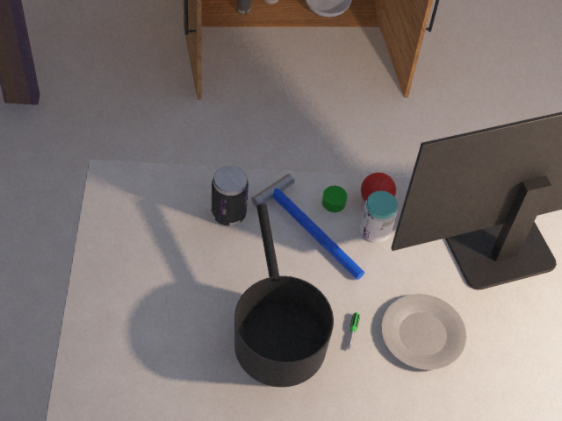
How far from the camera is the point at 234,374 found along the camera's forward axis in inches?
80.47

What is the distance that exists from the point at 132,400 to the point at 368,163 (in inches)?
61.08

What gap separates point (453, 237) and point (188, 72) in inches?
60.55

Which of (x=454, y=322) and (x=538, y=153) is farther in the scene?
(x=454, y=322)

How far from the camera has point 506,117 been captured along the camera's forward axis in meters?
3.485

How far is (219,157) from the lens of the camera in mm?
3299

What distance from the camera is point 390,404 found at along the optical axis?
2.028 m

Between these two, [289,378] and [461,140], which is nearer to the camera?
[461,140]

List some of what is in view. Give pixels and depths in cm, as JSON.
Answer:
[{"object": "cap", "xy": [335, 198], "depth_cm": 228.1}, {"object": "jar", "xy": [229, 196], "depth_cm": 215.9}]

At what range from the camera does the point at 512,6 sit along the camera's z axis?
3.812 metres

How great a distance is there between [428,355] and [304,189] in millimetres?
498

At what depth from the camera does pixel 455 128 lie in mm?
3440

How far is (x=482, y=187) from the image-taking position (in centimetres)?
199.6

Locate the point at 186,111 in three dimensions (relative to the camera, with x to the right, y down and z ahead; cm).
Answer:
(-32.3, -33.8, 340.3)

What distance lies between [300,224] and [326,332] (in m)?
0.291

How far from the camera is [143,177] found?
231.5 cm

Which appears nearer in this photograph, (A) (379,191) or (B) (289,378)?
(B) (289,378)

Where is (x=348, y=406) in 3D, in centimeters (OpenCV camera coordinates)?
(13.6, 39.8, 201.9)
